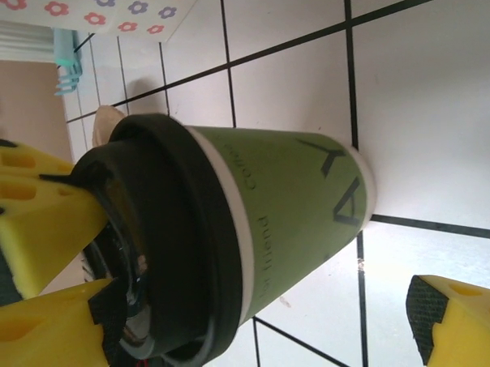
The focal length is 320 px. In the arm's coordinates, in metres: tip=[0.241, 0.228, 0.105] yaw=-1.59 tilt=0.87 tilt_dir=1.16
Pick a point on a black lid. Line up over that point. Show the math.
Black lid: at (169, 241)
Where the gripper would land: (265, 294)
Gap right in the picture ≈ -0.013 m
Gap up in the picture ≈ 0.019 m
Picture right, in the arm's axes = (cos(yaw), sin(yaw)) = (cos(-1.59), sin(-1.59)) = (-0.019, -1.000)
Picture up, in the arm's axes = (-sin(yaw), cos(yaw)) = (1.000, -0.019)
Move = gap right · picture right + gap up · picture up = -0.013 · (-0.019, -1.000) + 0.019 · (1.000, -0.019) = (0.019, 0.013) m
Goal = tip + move = (0.241, 0.228) + (0.019, 0.013) = (0.260, 0.241) m
Distance to move = √(0.019² + 0.013²) = 0.023 m
Lined up to begin with (within 0.02 m)? 0.023 ≥ 0.02, so no
